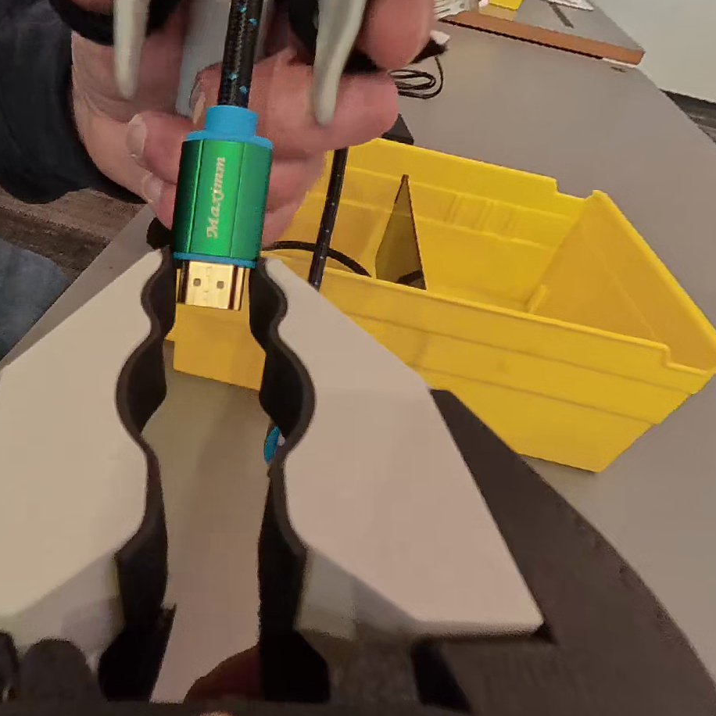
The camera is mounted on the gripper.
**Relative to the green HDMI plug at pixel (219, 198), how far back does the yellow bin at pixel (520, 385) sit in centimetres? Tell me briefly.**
By about 24.9 centimeters.

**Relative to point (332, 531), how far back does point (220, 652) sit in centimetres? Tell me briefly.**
By about 18.4 centimeters.

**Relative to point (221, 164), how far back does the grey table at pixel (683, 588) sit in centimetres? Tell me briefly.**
By about 25.4 centimeters.

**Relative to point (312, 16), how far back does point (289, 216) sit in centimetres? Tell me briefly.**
By about 6.2 centimeters.

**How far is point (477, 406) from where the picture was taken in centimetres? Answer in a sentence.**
That's 38.5 centimeters.

